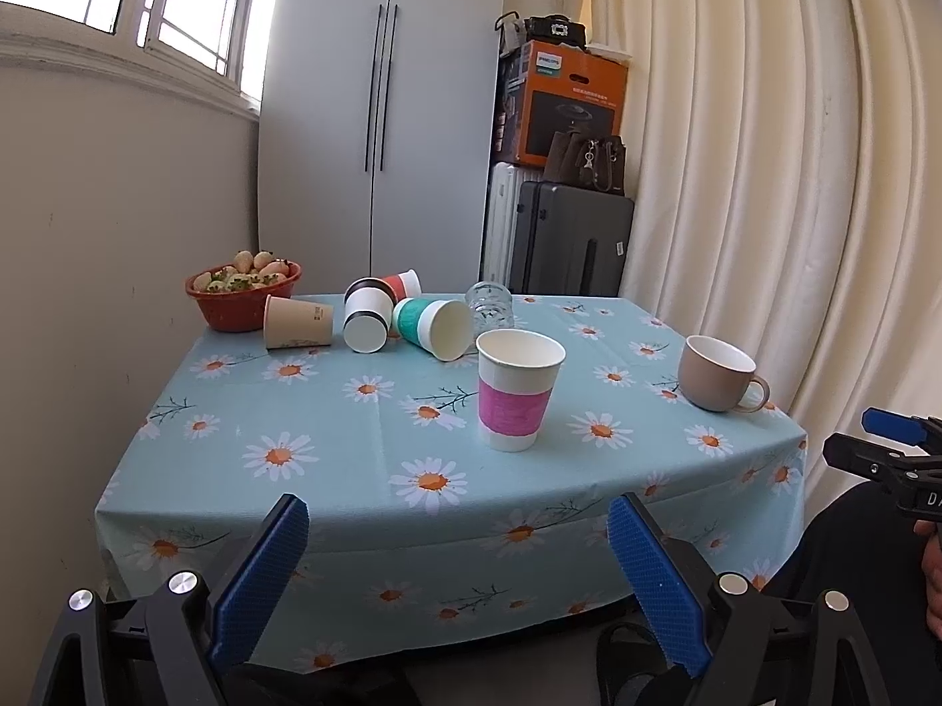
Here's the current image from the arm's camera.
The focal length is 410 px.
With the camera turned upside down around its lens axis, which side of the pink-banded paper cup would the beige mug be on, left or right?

left

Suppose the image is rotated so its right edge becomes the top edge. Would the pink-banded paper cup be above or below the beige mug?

below

